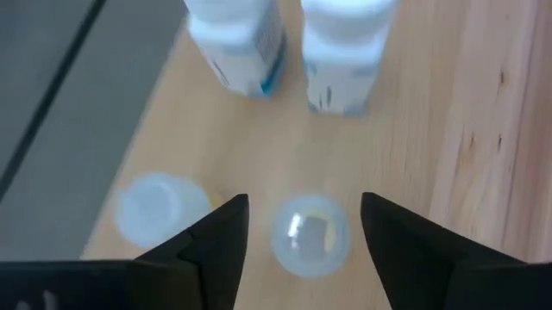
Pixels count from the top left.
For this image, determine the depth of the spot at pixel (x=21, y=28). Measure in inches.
58.4 inches

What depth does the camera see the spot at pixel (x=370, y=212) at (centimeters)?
9.6 centimeters

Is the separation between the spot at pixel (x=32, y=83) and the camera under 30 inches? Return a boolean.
false

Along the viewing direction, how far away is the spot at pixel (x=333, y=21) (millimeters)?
111 millimeters

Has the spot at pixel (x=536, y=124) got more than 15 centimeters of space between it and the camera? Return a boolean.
true

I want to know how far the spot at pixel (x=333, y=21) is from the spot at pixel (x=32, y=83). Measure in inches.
71.4 inches

